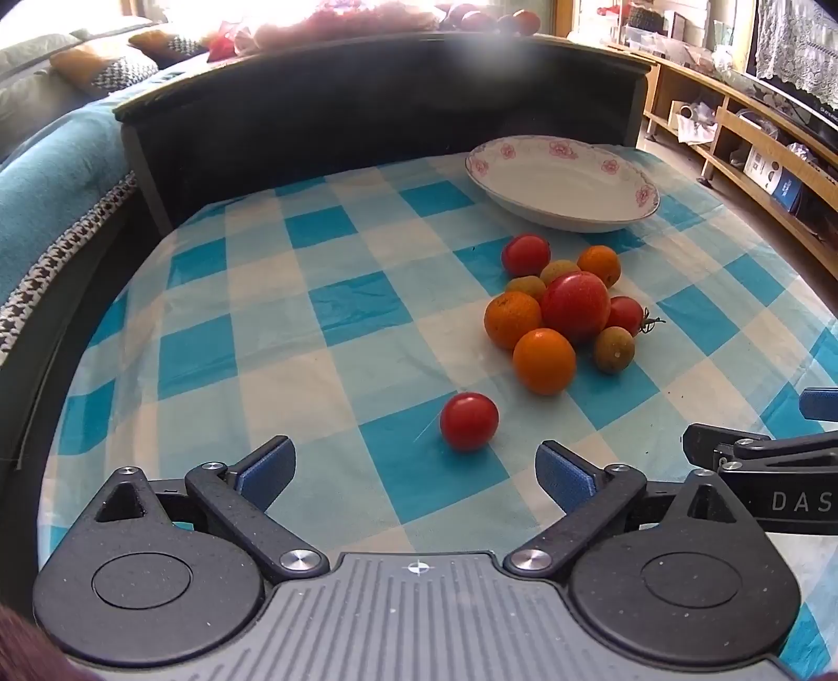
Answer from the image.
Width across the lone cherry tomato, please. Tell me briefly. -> Around 2.8 centimetres across.
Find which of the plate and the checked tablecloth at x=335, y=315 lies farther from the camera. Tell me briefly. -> the plate
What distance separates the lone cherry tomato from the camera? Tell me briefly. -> The lone cherry tomato sits about 16.8 centimetres away.
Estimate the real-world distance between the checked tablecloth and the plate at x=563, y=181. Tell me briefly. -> My estimate is 25.7 centimetres.
